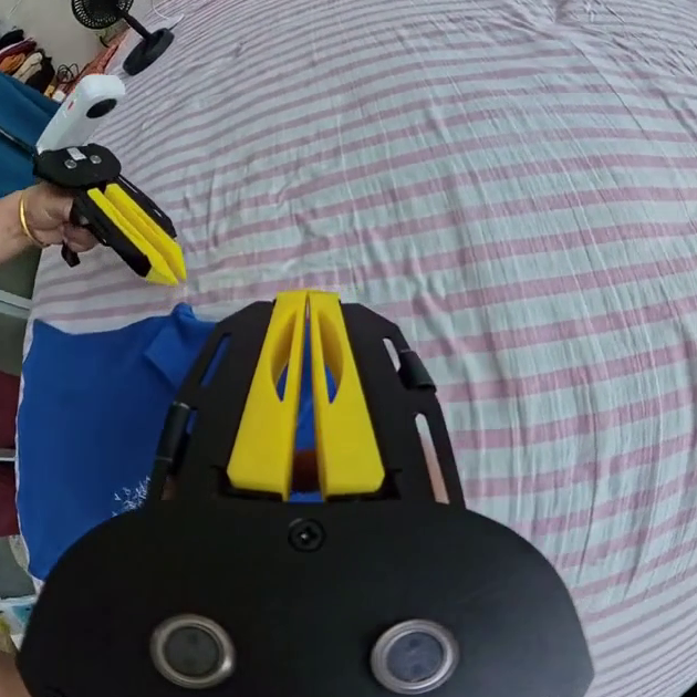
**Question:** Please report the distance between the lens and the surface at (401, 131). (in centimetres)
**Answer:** Approx. 33.4 centimetres.

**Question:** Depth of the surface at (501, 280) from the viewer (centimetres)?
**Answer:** Approx. 28.8 centimetres.

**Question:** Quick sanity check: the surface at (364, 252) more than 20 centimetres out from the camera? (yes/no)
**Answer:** Yes.

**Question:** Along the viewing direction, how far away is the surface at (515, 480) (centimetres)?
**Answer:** Approx. 25.8 centimetres.

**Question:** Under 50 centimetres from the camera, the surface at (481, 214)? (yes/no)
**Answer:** Yes.

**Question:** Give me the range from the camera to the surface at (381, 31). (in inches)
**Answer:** Approx. 14.1 inches.

